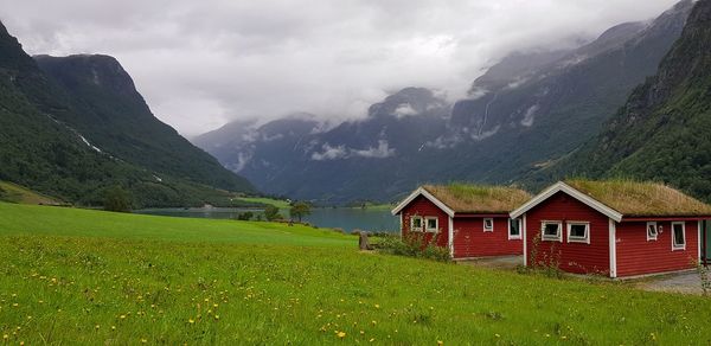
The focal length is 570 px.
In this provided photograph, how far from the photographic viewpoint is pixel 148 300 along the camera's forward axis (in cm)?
988

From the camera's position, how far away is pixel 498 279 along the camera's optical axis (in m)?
21.7

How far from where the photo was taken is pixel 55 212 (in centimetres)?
5269

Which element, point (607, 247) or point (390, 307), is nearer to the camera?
point (390, 307)

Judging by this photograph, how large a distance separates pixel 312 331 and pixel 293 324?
1.49 feet

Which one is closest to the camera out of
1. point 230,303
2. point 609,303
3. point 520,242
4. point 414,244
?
point 230,303

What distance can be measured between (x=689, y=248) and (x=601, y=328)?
26637 millimetres

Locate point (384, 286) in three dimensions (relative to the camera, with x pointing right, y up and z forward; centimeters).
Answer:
(80, -313, 1587)

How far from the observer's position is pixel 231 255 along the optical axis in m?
23.0

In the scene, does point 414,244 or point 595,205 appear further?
point 414,244

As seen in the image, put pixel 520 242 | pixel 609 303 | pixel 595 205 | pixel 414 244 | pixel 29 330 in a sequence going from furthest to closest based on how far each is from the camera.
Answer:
1. pixel 520 242
2. pixel 414 244
3. pixel 595 205
4. pixel 609 303
5. pixel 29 330

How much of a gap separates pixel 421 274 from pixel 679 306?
27.4 feet

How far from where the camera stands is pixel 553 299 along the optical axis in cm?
1551

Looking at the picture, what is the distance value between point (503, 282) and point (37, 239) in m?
18.7

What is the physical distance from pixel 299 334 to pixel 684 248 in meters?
31.7

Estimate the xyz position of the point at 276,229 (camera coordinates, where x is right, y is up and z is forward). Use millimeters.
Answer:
(-9900, -7072, 72125)

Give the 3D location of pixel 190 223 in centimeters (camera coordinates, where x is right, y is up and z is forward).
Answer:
(-1768, -539, 6141)

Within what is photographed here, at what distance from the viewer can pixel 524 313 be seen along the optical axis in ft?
39.9

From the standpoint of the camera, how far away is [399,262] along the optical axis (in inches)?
1068

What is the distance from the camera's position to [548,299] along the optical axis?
50.6ft

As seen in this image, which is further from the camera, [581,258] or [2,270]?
[581,258]

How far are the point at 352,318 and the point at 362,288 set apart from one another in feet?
16.2

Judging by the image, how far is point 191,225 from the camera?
57.7m
